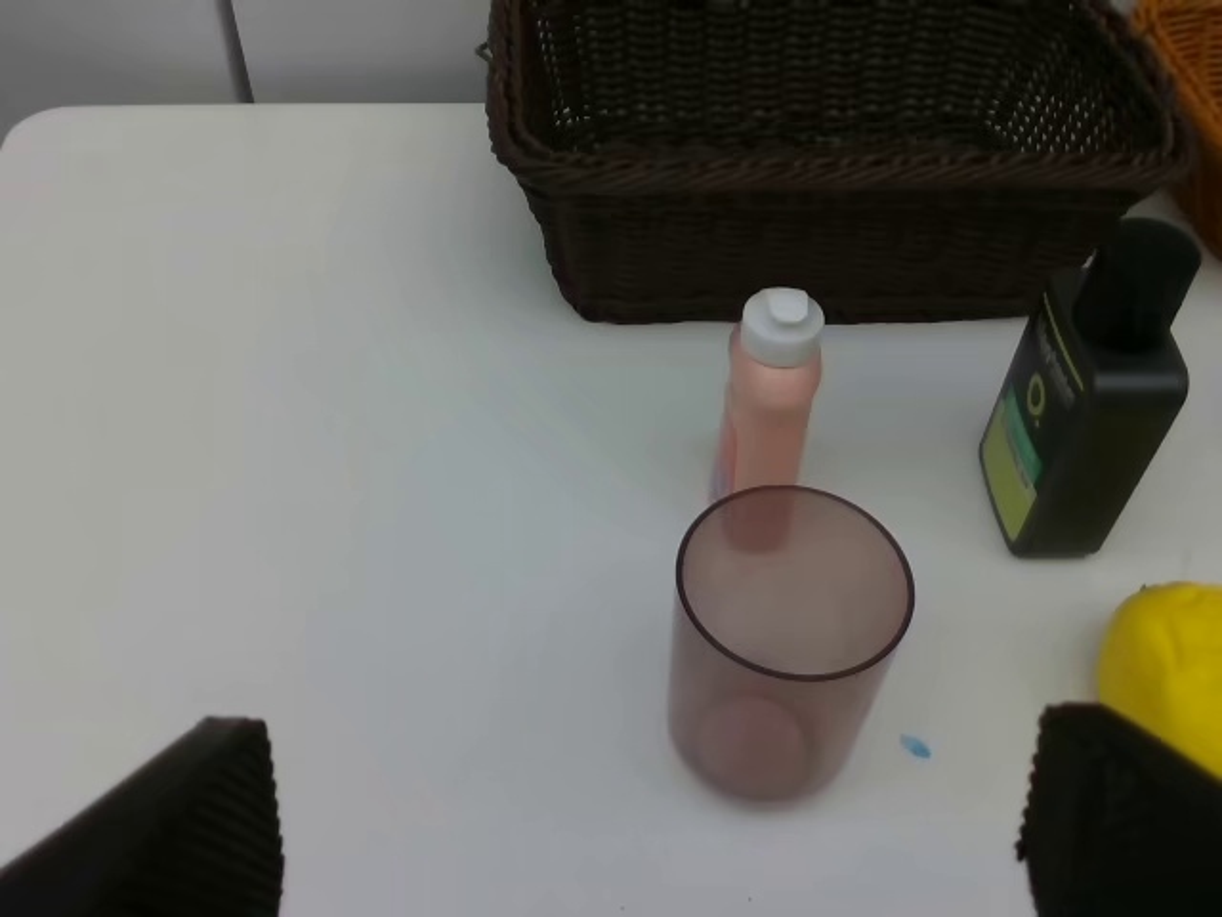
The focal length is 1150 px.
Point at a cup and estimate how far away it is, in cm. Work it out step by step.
Position in the image: (791, 639)
Endpoints: (674, 638), (893, 650)
Size in the image = sqrt((893 - 674)^2 + (650 - 638)^2) = 219 px
Real size: about 6.5 cm
Distance = focal length * real size / size in the image = 1150 * 6.5 / 219 = 34.1 cm
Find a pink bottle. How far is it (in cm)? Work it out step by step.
Position in the image: (774, 411)
Endpoints: (725, 390), (813, 400)
Size in the image = sqrt((813 - 725)^2 + (400 - 390)^2) = 89 px
Real size: about 3.1 cm
Distance = focal length * real size / size in the image = 1150 * 3.1 / 89 = 40.1 cm
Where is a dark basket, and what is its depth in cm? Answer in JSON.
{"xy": [823, 172], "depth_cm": 47.5}
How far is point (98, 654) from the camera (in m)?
0.44
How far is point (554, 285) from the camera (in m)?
0.58
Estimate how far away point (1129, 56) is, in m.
0.55
